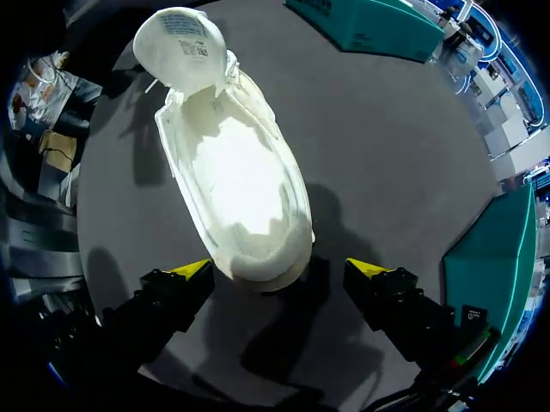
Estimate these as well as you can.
Depth-wise, of the spot at [365, 219] and the spot at [391, 64], the nearer is the spot at [365, 219].
The segment joining the spot at [305, 57] and the spot at [365, 219] has a length of 0.29 m.
In this image, the depth of the spot at [333, 199] is roughly 0.20 m.
In the comparison between the spot at [275, 117] and the spot at [171, 238], the closer to the camera is the spot at [171, 238].
